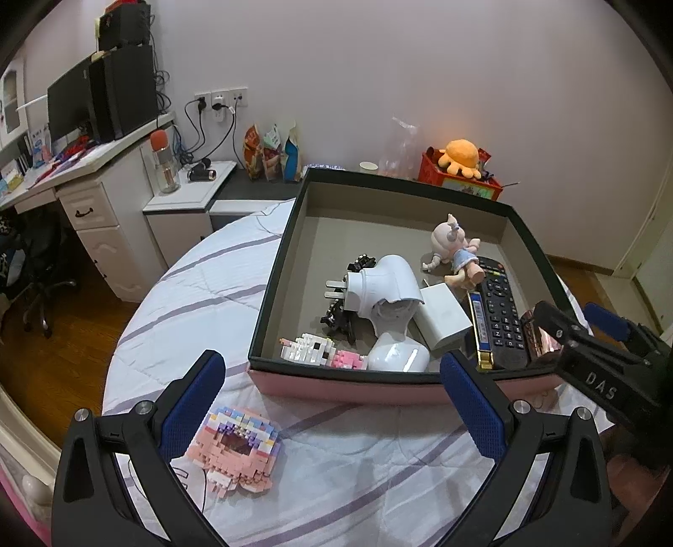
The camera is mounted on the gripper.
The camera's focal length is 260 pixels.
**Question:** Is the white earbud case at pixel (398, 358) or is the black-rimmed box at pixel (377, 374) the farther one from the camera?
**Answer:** the white earbud case

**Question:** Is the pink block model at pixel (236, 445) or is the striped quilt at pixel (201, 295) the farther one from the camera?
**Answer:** the striped quilt

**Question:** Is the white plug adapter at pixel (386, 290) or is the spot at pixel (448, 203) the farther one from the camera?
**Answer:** the spot at pixel (448, 203)

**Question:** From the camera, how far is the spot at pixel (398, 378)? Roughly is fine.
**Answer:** about 13 centimetres

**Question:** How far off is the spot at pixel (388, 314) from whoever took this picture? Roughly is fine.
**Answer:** about 19 centimetres

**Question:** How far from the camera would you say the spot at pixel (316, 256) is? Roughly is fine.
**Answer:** about 26 centimetres

